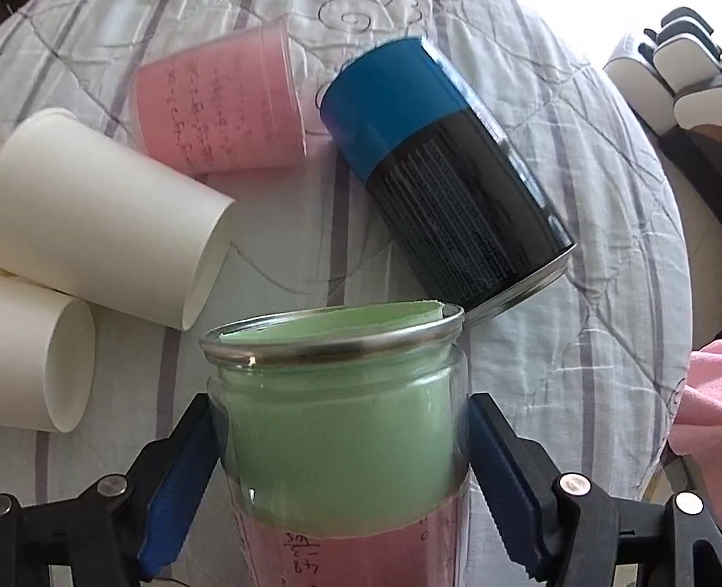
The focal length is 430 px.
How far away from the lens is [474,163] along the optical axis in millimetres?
140

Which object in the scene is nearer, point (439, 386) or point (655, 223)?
point (439, 386)

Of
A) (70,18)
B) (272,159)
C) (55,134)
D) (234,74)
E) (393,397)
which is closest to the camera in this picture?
(393,397)

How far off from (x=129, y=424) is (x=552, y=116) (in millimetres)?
277

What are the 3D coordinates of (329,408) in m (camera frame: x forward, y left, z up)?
(0.081, 0.006, -0.023)

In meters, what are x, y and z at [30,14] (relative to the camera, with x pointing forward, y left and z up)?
(0.191, 0.245, 0.210)

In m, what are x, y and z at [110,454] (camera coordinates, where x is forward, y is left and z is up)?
(0.144, 0.102, -0.067)

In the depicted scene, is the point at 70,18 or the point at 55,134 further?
the point at 70,18

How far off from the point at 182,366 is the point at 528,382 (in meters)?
0.151

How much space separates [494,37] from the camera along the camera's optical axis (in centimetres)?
23.7

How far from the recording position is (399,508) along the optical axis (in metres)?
0.082

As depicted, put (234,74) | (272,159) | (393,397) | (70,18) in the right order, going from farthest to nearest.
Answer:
(70,18)
(272,159)
(234,74)
(393,397)

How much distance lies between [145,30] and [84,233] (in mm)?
171

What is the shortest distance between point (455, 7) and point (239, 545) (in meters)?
0.334

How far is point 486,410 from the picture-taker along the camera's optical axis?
10.2 centimetres

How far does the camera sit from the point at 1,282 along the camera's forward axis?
0.112 m

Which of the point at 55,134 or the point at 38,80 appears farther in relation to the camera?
the point at 38,80

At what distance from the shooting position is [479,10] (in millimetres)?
244

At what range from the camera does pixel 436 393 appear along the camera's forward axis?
0.296 feet

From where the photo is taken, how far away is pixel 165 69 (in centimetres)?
13.7

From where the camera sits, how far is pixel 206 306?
0.168 m

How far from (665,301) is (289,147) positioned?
226mm

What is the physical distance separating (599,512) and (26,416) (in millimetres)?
167
